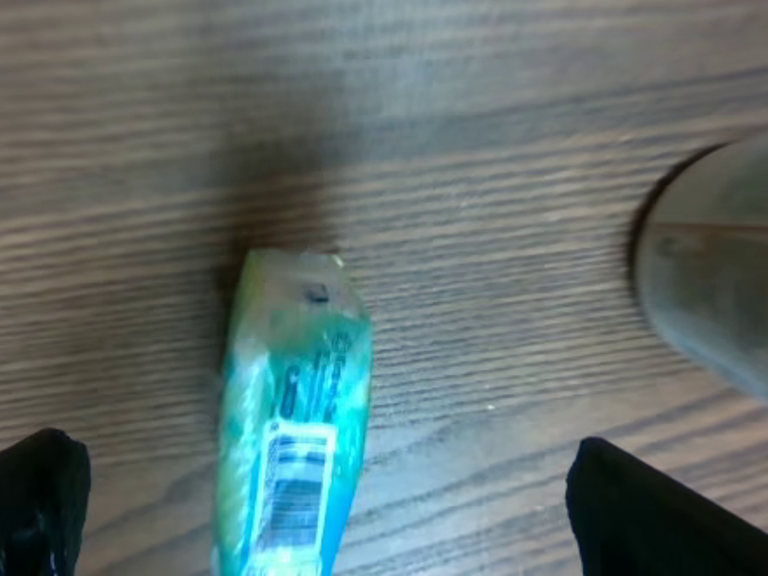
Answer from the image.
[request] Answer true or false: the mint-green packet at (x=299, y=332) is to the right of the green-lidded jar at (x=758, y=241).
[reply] false
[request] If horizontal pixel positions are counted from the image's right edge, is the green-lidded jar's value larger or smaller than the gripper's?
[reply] smaller
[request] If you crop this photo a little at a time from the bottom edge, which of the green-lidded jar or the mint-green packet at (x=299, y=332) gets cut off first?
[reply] the mint-green packet
